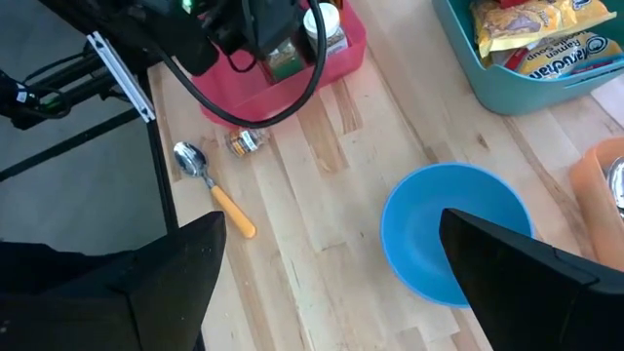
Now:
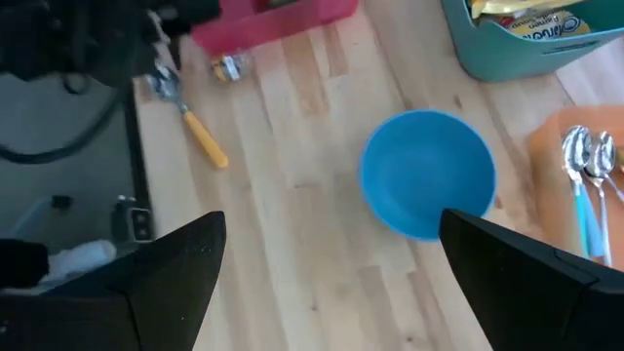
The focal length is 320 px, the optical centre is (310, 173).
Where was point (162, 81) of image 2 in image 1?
[189, 160]
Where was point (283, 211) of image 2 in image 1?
[312, 275]
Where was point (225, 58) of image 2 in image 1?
[242, 133]
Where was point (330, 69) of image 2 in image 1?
[343, 125]
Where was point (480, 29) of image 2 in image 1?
[489, 72]
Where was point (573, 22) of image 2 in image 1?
[599, 42]
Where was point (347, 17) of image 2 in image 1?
[354, 70]
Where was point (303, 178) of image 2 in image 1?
[329, 240]
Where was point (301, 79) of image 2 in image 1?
[317, 139]
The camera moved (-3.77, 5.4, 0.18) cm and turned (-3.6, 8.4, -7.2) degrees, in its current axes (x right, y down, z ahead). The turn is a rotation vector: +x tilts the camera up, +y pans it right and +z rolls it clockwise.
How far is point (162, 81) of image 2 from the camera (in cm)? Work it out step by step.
Same point in image 1: (189, 160)
Lens distortion: small
Corrected for the turn = (189, 160) rotated by (3.6, -8.4, 7.2) degrees = (135, 119)
Shift in y = 119 - 81 = 38 px
Pixels from centre = 119 - 173 = -54 px
Depth = (focal length * move down - pixels from centre * move ahead) / shift = (320 * 5.4 - (-54) * 0.18) / 38 = (1728 - (-9.72)) / 38 = 1737.72 / 38 = 45.7 cm
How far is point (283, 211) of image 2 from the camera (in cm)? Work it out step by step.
Same point in image 1: (312, 275)
Lens distortion: small
Corrected for the turn = (312, 275) rotated by (3.6, -8.4, 7.2) degrees = (254, 251)
Shift in y = 251 - 211 = 40 px
Pixels from centre = 251 - 173 = 78 px
Depth = (focal length * move down - pixels from centre * move ahead) / shift = (320 * 5.4 - 78 * 0.18) / 40 = (1728 - 14.04) / 40 = 1713.96 / 40 = 42.8 cm
